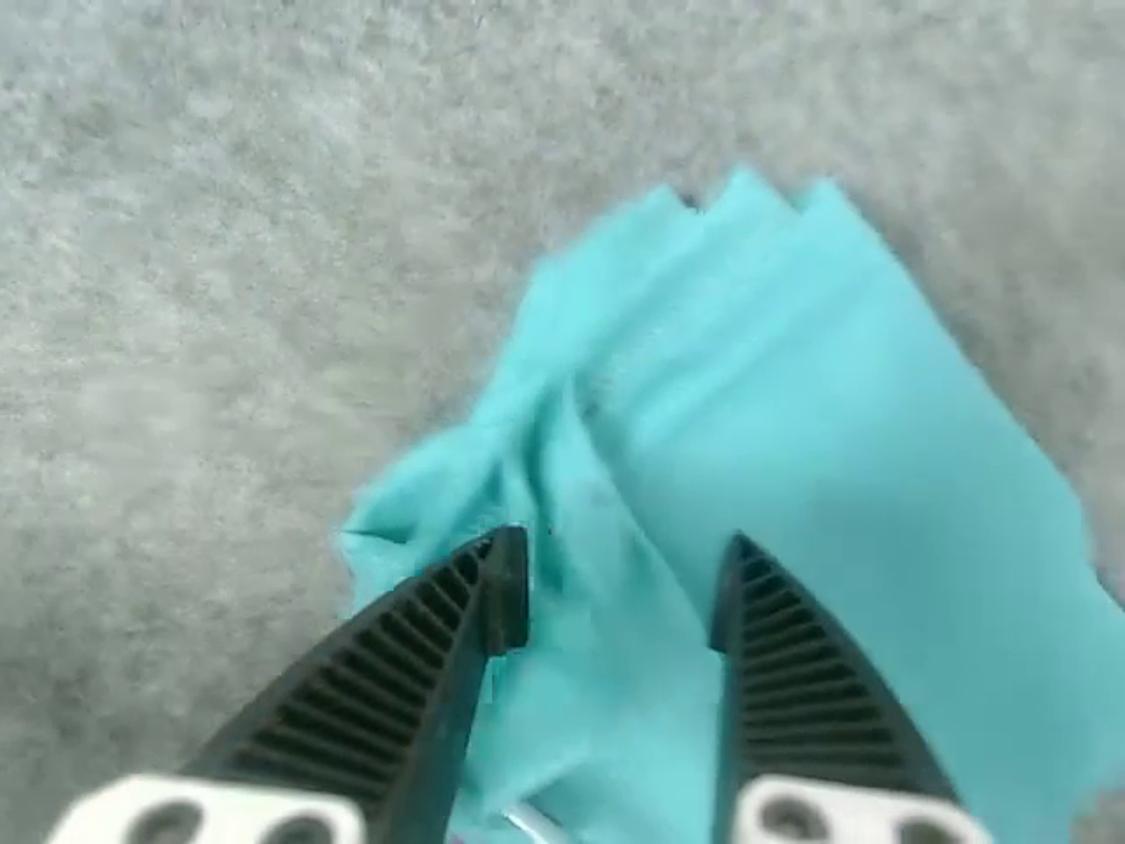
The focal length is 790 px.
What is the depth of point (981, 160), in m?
0.187
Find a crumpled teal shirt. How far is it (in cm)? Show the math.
Pixel: (827, 405)
Edge pixels: (354, 506), (1080, 506)
Span in pixels = 1080 - 354 = 726 px
Physical span ~ 14.7 cm
Distance = focal length * physical span / span in pixels = 790 * 14.7 / 726 = 16.0 cm
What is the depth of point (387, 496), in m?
0.154
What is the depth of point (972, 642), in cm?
16.5
